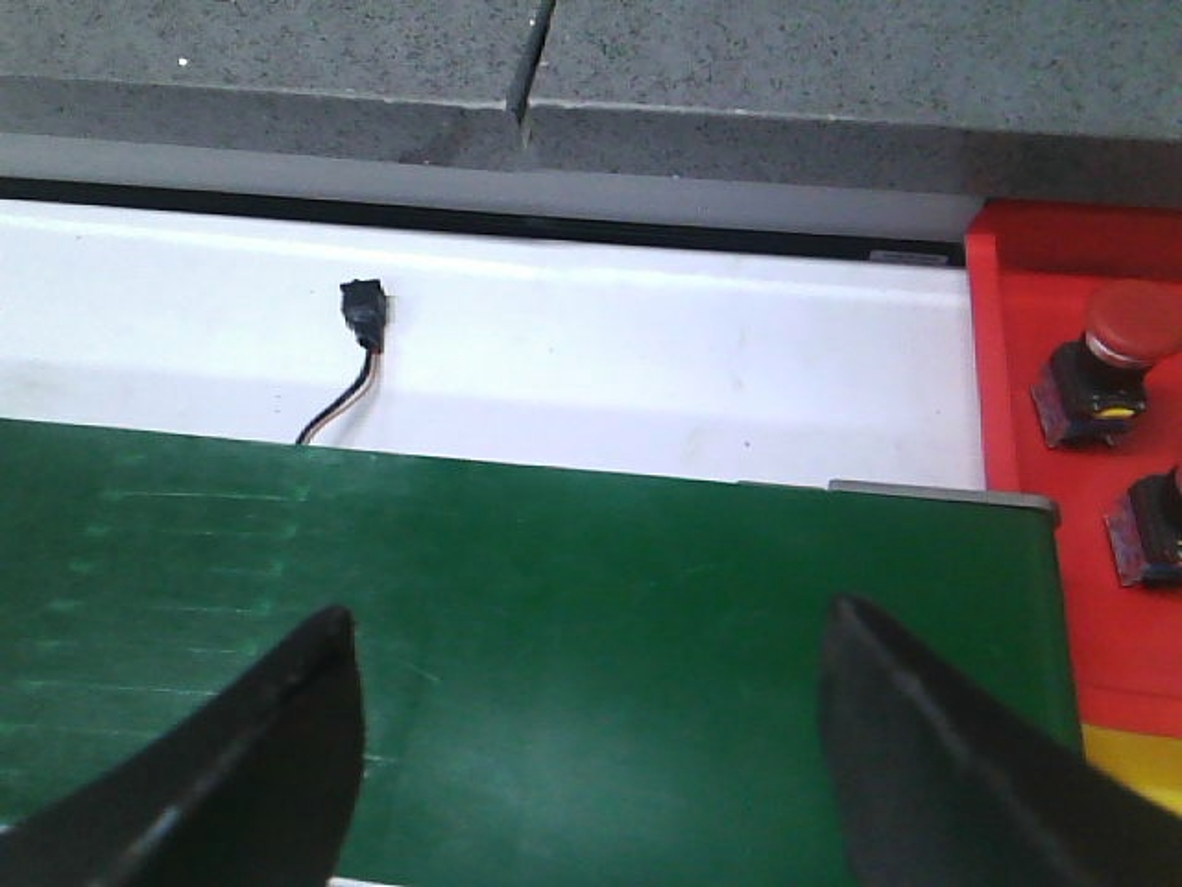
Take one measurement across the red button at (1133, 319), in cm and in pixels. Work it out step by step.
Physical size ≈ 3.2 cm
Edge pixels: (1133, 281), (1133, 359)
Size in the image = 359 − 281 = 78 px
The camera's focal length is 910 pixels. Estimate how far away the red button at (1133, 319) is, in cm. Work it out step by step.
Distance from the camera = focal length × physical size ÷ size in the image = 910 × 3.2 ÷ 78 = 37.3 cm
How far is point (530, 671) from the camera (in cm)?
30.2
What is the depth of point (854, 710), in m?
0.100
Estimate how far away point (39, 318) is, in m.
0.493
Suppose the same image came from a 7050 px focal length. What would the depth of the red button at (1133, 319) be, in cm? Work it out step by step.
Distance from the camera = focal length × physical size ÷ size in the image = 7050 × 3.2 ÷ 78 = 289.2 cm
